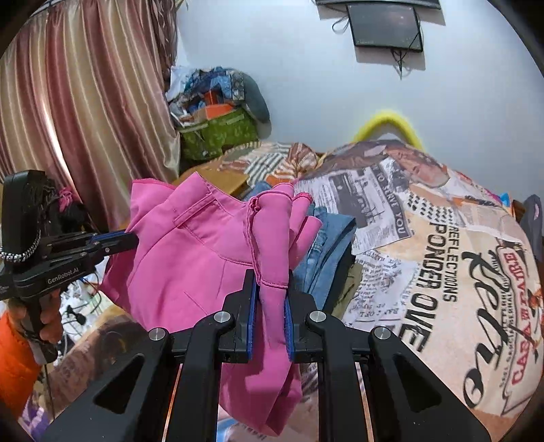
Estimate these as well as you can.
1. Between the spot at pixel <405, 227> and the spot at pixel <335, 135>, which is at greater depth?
I'd go with the spot at pixel <335, 135>.
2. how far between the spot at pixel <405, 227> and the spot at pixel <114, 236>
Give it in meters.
0.459 m
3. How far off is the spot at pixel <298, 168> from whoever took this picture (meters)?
The camera is 0.804 m from the spot at pixel <298, 168>.
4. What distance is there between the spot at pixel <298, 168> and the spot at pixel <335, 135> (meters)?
It comes to 0.687 m.
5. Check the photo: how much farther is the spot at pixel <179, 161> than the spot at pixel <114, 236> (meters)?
Approximately 1.311 m.
